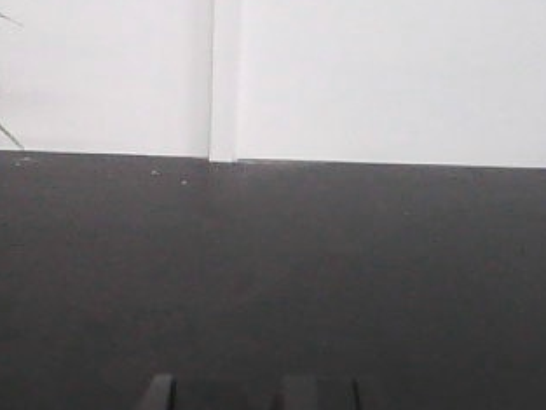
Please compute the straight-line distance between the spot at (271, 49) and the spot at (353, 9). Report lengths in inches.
3.5
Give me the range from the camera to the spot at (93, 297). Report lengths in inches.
22.2
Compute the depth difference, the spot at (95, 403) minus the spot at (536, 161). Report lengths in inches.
-18.1
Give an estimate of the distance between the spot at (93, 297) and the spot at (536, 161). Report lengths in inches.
20.9
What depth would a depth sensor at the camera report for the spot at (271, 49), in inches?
33.2
